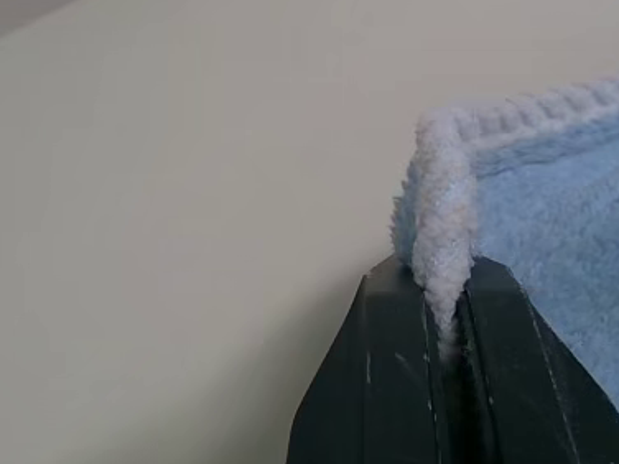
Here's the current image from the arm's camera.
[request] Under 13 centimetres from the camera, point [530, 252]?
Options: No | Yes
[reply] Yes
